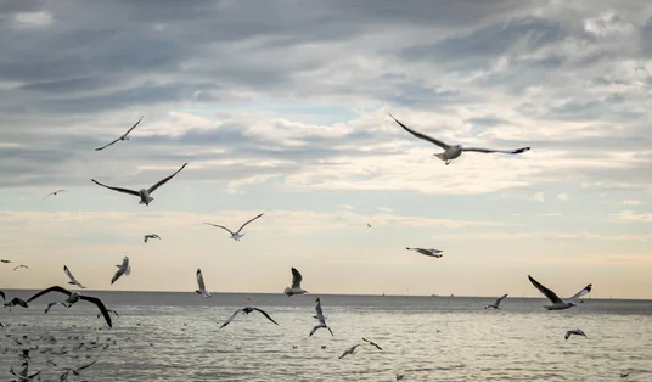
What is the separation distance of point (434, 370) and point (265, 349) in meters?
16.9

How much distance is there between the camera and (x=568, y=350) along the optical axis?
2744 inches

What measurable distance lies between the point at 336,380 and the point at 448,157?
2294 cm

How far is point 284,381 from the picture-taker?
4508cm

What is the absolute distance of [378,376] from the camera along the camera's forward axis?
158ft

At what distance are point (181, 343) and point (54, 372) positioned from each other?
23749mm

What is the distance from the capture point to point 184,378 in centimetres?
4542

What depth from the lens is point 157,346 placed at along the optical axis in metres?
67.1

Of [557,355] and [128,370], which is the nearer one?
[128,370]

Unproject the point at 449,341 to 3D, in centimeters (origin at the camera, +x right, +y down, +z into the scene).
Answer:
(1111, 1352, 7886)

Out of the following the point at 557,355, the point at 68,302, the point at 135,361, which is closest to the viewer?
the point at 68,302

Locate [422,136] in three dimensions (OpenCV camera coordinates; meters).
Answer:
(2.80, -1.57, 25.36)

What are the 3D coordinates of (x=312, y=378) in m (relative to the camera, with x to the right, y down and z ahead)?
(-0.74, 9.98, 46.44)

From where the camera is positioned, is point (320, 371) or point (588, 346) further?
point (588, 346)

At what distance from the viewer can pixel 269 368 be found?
2028 inches

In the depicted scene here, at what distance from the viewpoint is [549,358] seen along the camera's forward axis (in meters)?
62.8

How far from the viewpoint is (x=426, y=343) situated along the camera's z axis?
2934 inches

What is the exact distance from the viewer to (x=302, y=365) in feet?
175

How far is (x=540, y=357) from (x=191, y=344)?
26.9 meters

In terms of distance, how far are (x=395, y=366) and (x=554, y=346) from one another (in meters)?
27.0

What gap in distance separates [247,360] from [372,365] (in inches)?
324

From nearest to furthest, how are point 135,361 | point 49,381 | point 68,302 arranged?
point 68,302 → point 49,381 → point 135,361
